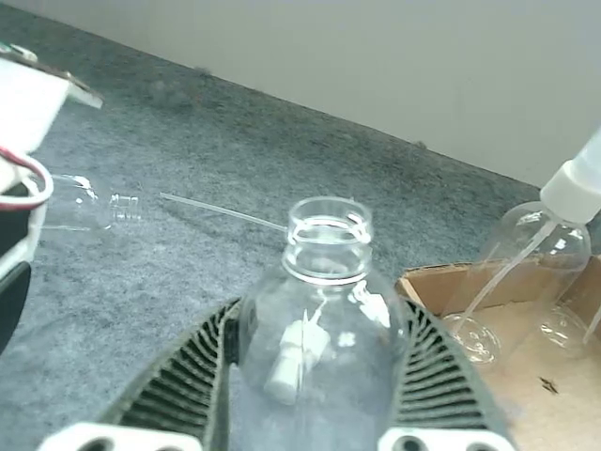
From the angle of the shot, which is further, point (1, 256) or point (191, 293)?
point (191, 293)

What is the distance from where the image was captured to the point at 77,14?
1.569 feet

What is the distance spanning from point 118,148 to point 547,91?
36.3 centimetres

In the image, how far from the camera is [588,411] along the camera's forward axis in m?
0.23

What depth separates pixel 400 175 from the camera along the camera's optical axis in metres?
0.39

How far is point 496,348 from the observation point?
250 mm

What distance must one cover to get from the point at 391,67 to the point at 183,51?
0.23 meters

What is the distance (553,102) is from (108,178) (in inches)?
14.66

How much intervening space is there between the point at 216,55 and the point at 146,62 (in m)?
0.08

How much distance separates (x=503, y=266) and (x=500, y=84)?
236 millimetres

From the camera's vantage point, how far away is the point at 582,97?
0.36m

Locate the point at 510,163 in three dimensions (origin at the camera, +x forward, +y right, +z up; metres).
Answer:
(0.418, 0.195, 0.062)

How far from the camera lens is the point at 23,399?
0.18m

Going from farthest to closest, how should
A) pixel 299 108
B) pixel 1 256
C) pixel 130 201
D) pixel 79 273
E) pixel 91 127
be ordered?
1. pixel 299 108
2. pixel 91 127
3. pixel 130 201
4. pixel 79 273
5. pixel 1 256

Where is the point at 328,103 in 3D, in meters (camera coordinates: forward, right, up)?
(0.443, 0.017, 0.128)

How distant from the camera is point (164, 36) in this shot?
0.46 metres

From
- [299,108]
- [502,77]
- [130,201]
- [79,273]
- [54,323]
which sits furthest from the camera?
[299,108]

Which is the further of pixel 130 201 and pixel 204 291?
pixel 130 201

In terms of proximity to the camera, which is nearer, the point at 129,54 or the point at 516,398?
the point at 516,398

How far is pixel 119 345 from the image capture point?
208 millimetres

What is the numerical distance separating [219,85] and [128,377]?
0.33 metres

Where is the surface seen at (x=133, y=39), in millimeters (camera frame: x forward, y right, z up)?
(472, -197, 207)

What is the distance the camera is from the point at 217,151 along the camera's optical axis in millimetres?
355
